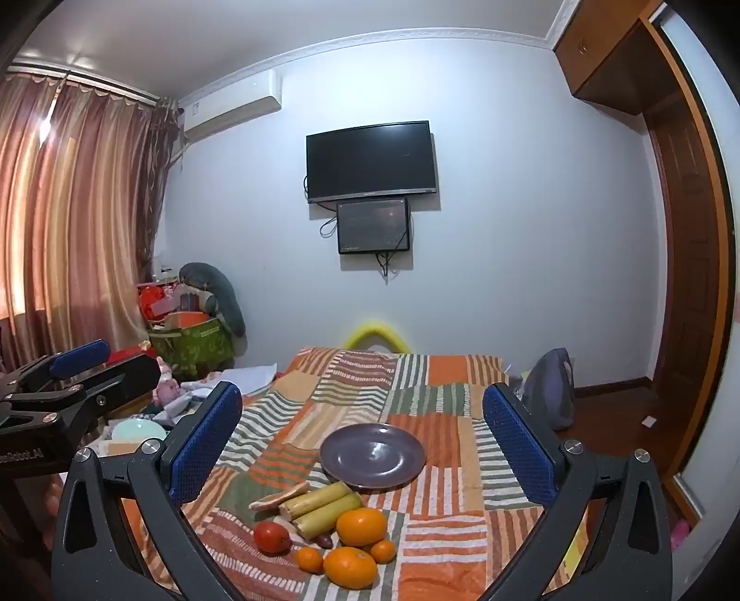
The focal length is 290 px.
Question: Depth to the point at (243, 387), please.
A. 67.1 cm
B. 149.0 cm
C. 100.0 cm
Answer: C

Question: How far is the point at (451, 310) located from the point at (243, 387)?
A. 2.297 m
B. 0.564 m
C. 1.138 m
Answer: C

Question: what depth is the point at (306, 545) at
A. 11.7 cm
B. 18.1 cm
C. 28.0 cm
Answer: C

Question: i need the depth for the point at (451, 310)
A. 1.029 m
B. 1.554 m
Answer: B

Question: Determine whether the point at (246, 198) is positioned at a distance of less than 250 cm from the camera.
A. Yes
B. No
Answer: A

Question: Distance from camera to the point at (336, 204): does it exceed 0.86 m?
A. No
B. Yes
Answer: B

